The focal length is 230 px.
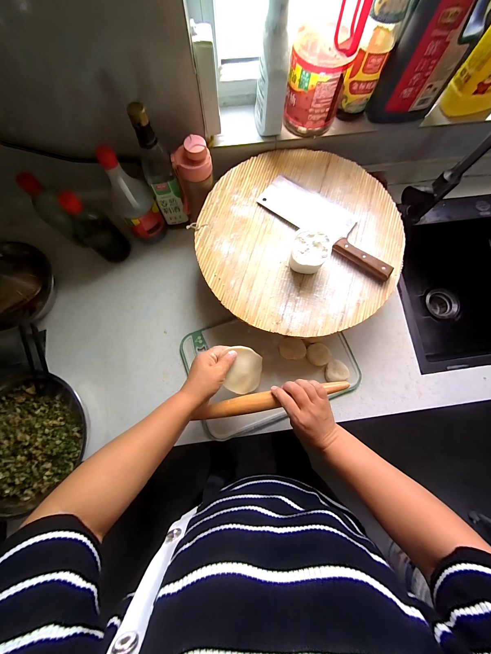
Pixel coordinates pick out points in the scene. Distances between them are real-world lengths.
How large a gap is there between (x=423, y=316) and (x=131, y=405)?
3.320ft

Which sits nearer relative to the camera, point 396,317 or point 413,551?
point 413,551

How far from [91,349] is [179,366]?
0.749 feet

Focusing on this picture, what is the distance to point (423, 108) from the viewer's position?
52.2 centimetres

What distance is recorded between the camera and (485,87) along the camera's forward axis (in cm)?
49.4

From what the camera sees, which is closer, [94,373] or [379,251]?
[379,251]

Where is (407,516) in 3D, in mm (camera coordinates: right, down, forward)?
(217, 254, 313)

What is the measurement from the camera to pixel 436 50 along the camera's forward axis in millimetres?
418

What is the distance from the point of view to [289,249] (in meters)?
0.49

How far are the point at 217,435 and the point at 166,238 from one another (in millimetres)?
524

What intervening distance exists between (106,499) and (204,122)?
25.51 inches

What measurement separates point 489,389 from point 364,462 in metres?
0.46

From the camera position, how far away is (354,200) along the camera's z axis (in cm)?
52.4

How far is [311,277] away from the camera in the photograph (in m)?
0.48

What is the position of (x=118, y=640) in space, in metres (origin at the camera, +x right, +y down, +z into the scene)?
(-0.092, 0.229, 0.171)

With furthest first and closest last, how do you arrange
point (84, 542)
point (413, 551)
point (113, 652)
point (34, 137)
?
point (34, 137), point (413, 551), point (84, 542), point (113, 652)

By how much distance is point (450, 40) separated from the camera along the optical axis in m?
0.41

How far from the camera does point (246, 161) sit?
0.53 meters

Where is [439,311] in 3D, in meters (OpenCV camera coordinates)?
(0.772, -0.063, 0.934)

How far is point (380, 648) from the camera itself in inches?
6.56

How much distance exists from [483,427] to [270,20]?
2432 millimetres

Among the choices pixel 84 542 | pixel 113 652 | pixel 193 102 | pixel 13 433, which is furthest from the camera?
pixel 13 433

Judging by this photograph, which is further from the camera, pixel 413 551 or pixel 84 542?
pixel 413 551
